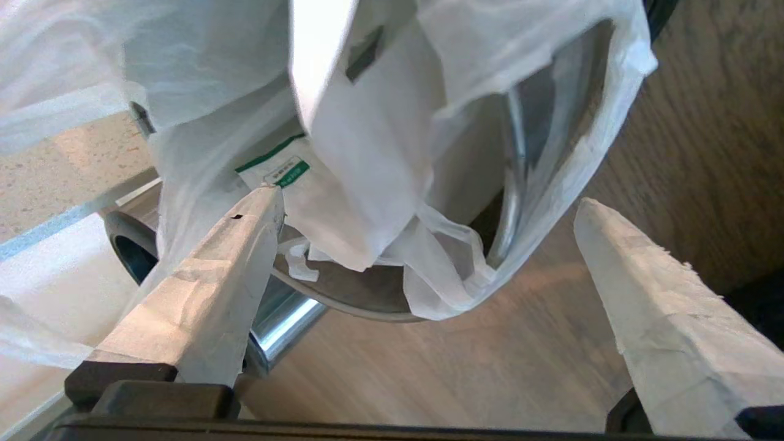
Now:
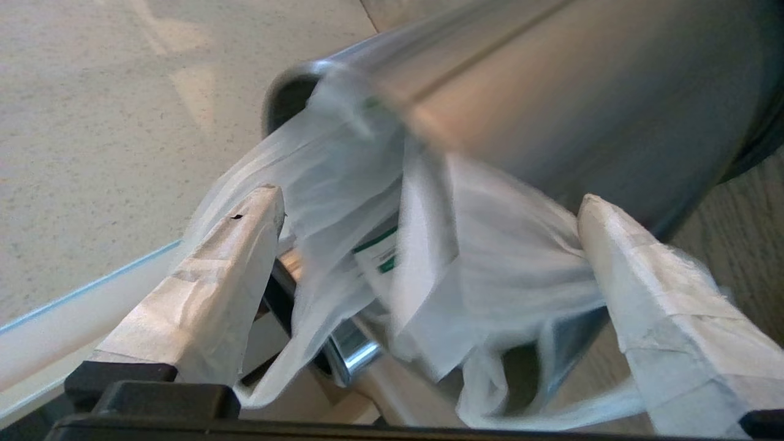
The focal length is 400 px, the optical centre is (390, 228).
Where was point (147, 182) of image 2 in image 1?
out of view
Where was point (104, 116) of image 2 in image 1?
out of view
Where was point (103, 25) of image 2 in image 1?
out of view
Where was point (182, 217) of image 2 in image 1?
[18, 220]
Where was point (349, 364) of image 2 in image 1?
[266, 346]
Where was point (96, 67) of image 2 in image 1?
out of view
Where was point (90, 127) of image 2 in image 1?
out of view
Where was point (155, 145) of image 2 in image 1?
out of view
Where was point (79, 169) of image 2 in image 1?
out of view
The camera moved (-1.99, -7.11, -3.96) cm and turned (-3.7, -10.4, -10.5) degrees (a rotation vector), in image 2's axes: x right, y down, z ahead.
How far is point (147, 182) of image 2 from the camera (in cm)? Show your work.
In image 1: out of view, so can't triangulate
Depth by eye ≈ 41.7 cm
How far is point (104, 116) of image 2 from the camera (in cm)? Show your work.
In image 1: out of view, so can't triangulate
Depth by eye ≈ 40.7 cm
